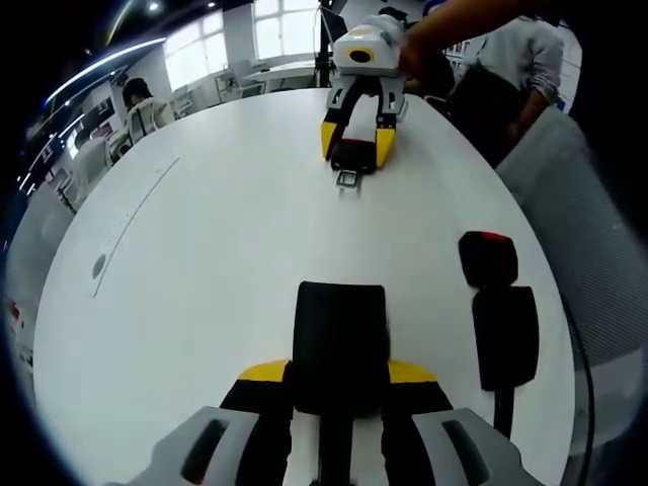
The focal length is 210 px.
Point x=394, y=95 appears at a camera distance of 19.6 cm.
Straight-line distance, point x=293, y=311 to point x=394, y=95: 25.8 cm.
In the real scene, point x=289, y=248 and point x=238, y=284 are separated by 5.0 cm, point to point.
